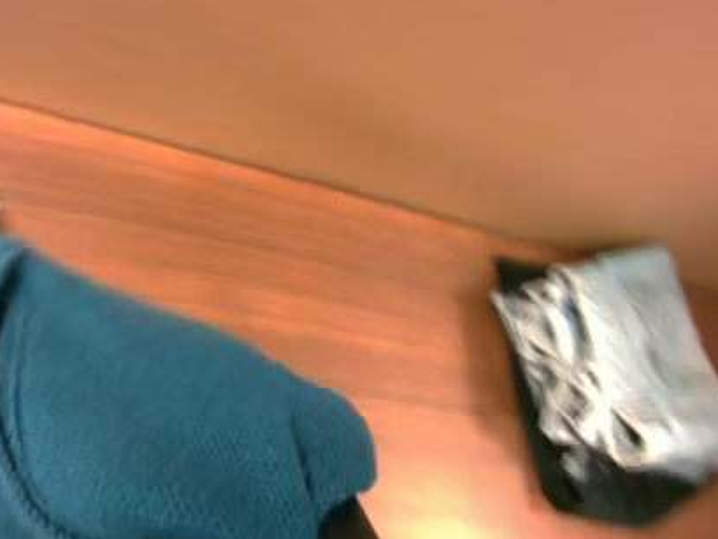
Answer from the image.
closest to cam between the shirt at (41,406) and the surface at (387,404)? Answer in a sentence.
I'd say the shirt at (41,406).
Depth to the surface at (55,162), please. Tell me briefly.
50.1 centimeters or so.
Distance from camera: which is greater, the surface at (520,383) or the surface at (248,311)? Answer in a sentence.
I'd go with the surface at (520,383).
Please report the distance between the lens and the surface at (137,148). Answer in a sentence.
That's 54.6 centimeters.
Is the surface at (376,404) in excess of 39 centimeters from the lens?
yes
